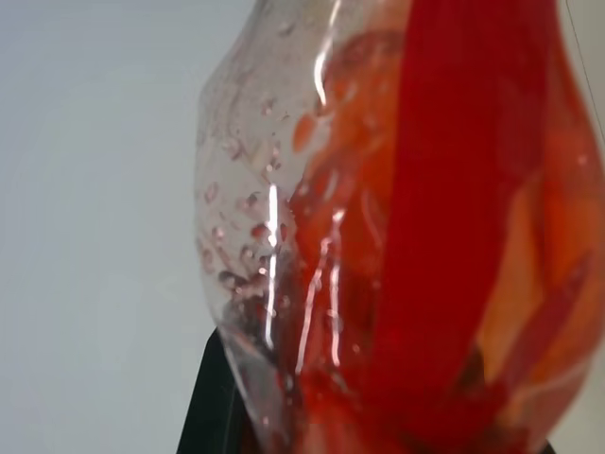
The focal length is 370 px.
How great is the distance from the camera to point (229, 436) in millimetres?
63

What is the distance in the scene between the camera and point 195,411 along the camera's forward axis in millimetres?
64

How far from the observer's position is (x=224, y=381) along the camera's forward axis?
6.5 cm
